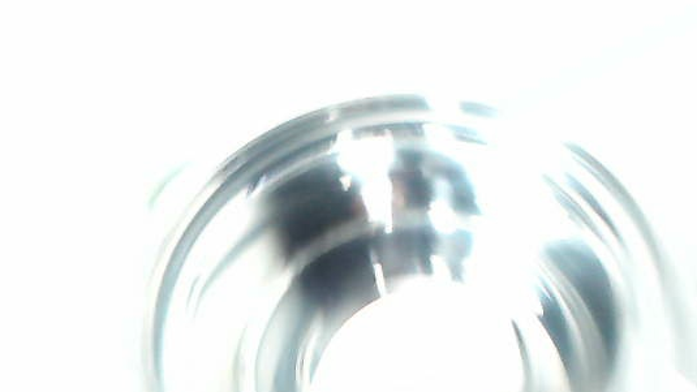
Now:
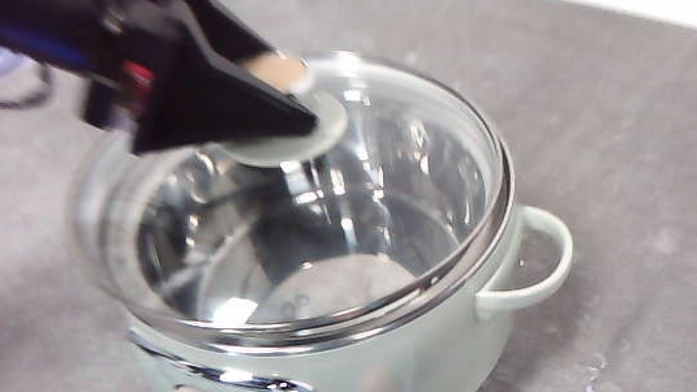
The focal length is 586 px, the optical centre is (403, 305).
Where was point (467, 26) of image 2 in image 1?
out of view
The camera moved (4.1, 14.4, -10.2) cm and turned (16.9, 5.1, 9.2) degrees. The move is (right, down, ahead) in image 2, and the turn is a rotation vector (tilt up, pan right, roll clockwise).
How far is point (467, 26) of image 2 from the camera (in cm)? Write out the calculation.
In image 1: out of view, so can't triangulate
Estimated depth ≈ 70.6 cm
